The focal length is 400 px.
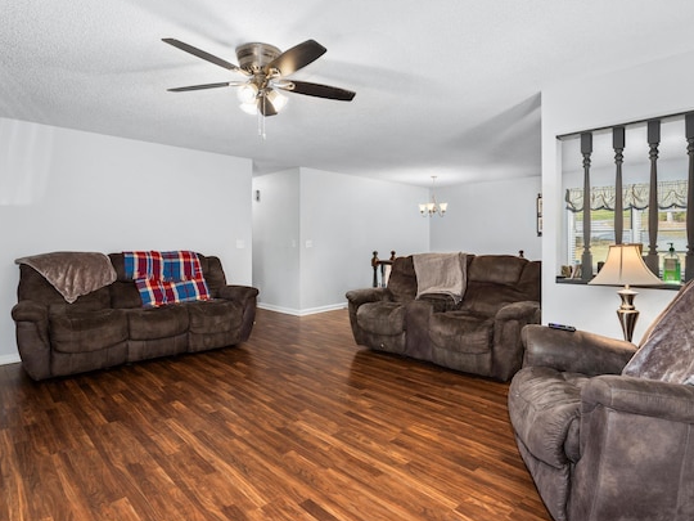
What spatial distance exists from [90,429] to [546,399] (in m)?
2.58

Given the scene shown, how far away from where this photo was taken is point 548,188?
3016 mm

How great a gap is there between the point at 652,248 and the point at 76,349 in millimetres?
4485

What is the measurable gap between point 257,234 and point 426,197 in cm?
373

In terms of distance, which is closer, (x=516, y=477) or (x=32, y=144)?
(x=516, y=477)

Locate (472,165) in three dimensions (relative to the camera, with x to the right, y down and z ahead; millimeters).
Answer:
(1960, -1484, 6176)

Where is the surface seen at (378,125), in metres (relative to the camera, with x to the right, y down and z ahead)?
(0.33, -1.39, 4.07)

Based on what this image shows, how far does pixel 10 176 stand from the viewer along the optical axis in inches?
152

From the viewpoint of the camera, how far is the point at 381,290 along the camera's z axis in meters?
4.59

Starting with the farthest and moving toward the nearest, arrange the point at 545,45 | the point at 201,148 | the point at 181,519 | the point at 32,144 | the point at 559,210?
the point at 201,148 → the point at 32,144 → the point at 559,210 → the point at 545,45 → the point at 181,519

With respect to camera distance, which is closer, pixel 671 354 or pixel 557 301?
pixel 671 354

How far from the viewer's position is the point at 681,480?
1.34 m

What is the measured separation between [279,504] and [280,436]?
62 cm

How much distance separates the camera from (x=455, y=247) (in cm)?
840

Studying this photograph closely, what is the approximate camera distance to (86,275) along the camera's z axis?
3859 millimetres

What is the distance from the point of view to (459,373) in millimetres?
3562

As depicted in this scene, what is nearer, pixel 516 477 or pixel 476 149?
pixel 516 477

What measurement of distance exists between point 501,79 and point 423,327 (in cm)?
219

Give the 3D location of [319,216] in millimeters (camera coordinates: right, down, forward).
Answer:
(-438, -704, 6388)

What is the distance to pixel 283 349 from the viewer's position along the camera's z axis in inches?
170

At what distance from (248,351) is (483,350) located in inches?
93.6

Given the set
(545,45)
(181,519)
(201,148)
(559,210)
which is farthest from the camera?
(201,148)

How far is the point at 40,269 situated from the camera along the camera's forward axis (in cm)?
362
